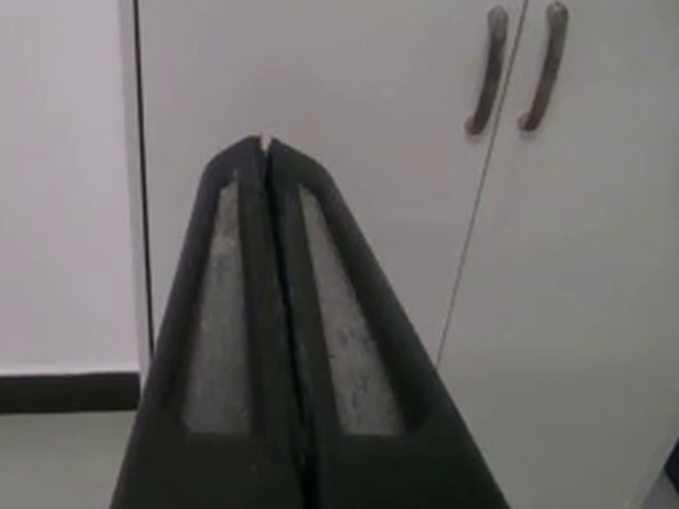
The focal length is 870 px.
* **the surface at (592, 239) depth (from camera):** 698 mm
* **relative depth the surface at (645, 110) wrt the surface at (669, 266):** -108 mm
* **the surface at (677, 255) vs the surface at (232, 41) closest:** The surface at (232, 41)
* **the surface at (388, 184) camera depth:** 621 mm
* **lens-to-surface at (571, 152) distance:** 638 mm
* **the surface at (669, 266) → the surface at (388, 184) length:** 256 mm
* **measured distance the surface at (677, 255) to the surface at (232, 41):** 409 mm
